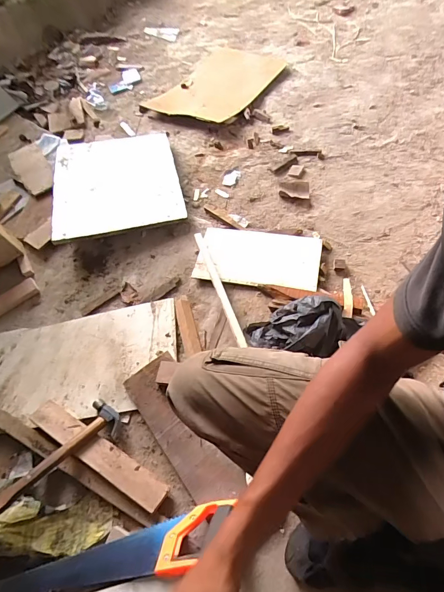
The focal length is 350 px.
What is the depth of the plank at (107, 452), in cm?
72.2
